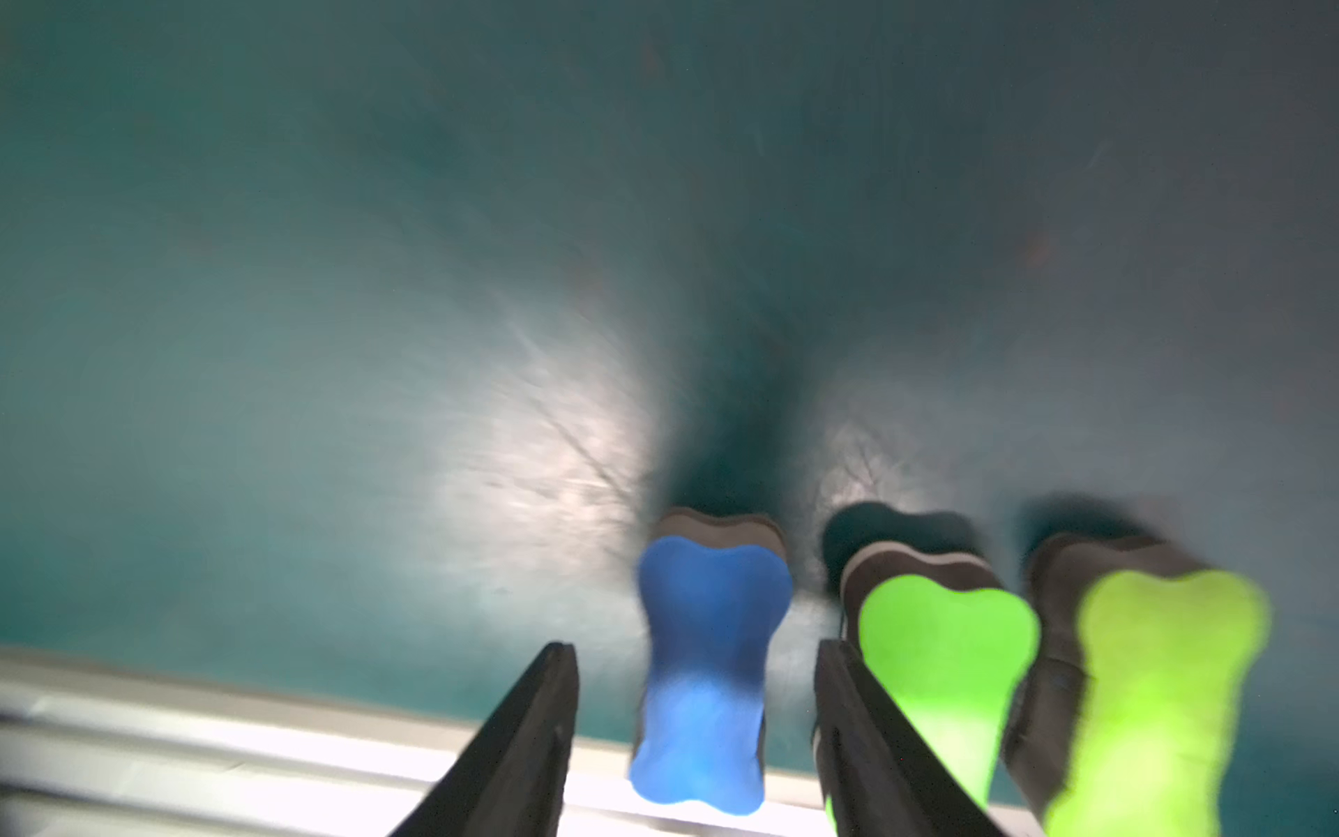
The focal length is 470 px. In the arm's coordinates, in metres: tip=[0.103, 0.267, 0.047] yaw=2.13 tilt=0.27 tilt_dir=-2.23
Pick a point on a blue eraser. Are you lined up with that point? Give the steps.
Blue eraser: pixel (713, 602)
Going straight down, the gripper lands at: (703, 624)
Error right in the picture: about 0.002 m
Error up in the picture: about 0.006 m
Picture right, in the arm's axes = (cos(yaw), sin(yaw)) = (cos(2.13), sin(2.13)) = (-0.531, 0.848)
Picture up, in the arm's axes = (-sin(yaw), cos(yaw)) = (-0.848, -0.531)
Move = error right * picture right + error up * picture up = 0.002 * (-0.531, 0.848) + 0.006 * (-0.848, -0.531) = (-0.006, -0.001) m
Target = tip + move = (0.103, 0.267) + (-0.006, -0.001) = (0.097, 0.266) m
Distance to move = sqrt((-0.006)^2 + (-0.001)^2) = 0.006 m
Lined up (within 0.02 m)? 0.006 < 0.02, so yes
